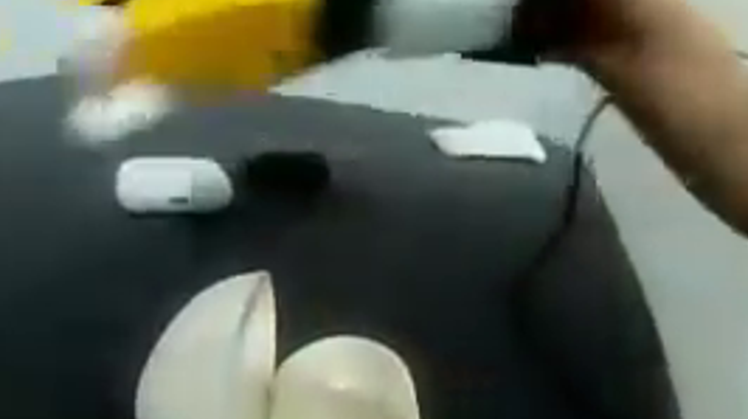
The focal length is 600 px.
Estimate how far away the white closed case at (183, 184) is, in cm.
31.3
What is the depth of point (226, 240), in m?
0.264
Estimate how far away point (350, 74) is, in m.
0.719
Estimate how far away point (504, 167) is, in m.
0.467
